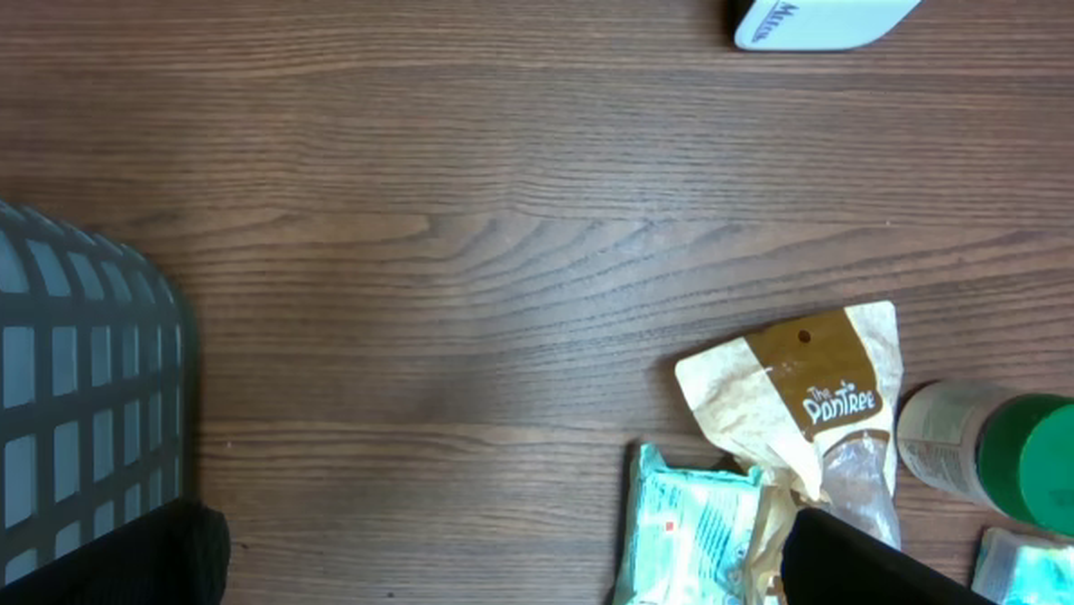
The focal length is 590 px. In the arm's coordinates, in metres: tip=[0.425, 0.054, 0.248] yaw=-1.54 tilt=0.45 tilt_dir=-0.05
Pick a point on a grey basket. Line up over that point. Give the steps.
Grey basket: pixel (56, 325)
Going straight down, the gripper lands at: (479, 381)
Gap right in the image ≈ -0.146 m
Gap up in the image ≈ 0.033 m
Image right, in the arm's axes = (cos(yaw), sin(yaw)) = (cos(-1.54), sin(-1.54)) = (0.031, -1.000)
Image up, in the arm's axes = (-sin(yaw), cos(yaw)) = (1.000, 0.031)
Move = gap right × image right + gap up × image up = -0.146 × (0.031, -1.000) + 0.033 × (1.000, 0.031) = (0.028, 0.147) m
Target = tip + move = (0.425, 0.054) + (0.028, 0.147) = (0.453, 0.201) m
Distance to move = √(0.028² + 0.147²) = 0.150 m
Lined up to begin with (within 0.02 m)? 0.150 ≥ 0.02, so no
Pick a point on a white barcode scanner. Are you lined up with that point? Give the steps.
White barcode scanner: pixel (798, 29)
Going straight down, the gripper lands at: (479, 381)
Gap right in the image ≈ 0.174 m
Gap up in the image ≈ 0.199 m
Image right, in the arm's axes = (cos(yaw), sin(yaw)) = (cos(-1.54), sin(-1.54)) = (0.031, -1.000)
Image up, in the arm's axes = (-sin(yaw), cos(yaw)) = (1.000, 0.031)
Move = gap right × image right + gap up × image up = 0.174 × (0.031, -1.000) + 0.199 × (1.000, 0.031) = (0.204, -0.168) m
Target = tip + move = (0.425, 0.054) + (0.204, -0.168) = (0.629, -0.114) m
Distance to move = √(0.204² + (-0.168)²) = 0.264 m
Lined up (within 0.02 m)? 0.264 ≥ 0.02, so no
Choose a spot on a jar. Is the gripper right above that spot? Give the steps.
Jar: pixel (984, 434)
Going straight down, the gripper lands at: (479, 381)
Gap right in the image ≈ 0.256 m
Gap up in the image ≈ -0.019 m
Image right, in the arm's axes = (cos(yaw), sin(yaw)) = (cos(-1.54), sin(-1.54)) = (0.031, -1.000)
Image up, in the arm's axes = (-sin(yaw), cos(yaw)) = (1.000, 0.031)
Move = gap right × image right + gap up × image up = 0.256 × (0.031, -1.000) + (-0.019) × (1.000, 0.031) = (-0.011, -0.257) m
Target = tip + move = (0.425, 0.054) + (-0.011, -0.257) = (0.414, -0.203) m
Distance to move = √((-0.011)² + (-0.257)²) = 0.257 m
Lined up (within 0.02 m)? 0.257 ≥ 0.02, so no
